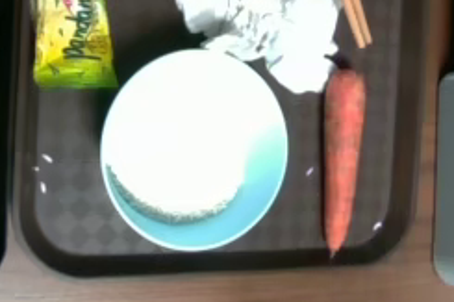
Suppose someone pokes the carrot so it slides left in the picture; does it go toward the centre or away from the centre of the frame?
A. away from the centre
B. toward the centre
B. toward the centre
For someone behind the camera facing the same way, is the carrot on their right-hand side?
A. no
B. yes
B. yes
